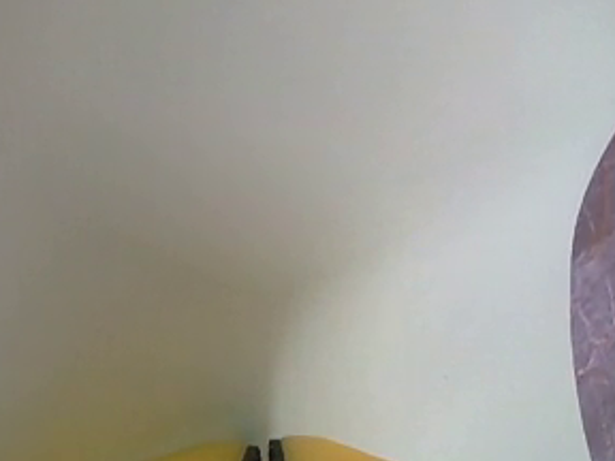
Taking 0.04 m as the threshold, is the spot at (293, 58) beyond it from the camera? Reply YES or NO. YES.
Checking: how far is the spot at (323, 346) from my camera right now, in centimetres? ~10.0 cm.
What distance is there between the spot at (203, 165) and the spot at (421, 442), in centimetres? ~5.0 cm.
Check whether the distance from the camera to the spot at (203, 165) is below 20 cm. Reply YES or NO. YES.
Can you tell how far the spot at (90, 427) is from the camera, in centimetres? ~8.4 cm.
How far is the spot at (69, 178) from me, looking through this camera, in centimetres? ~7.7 cm.
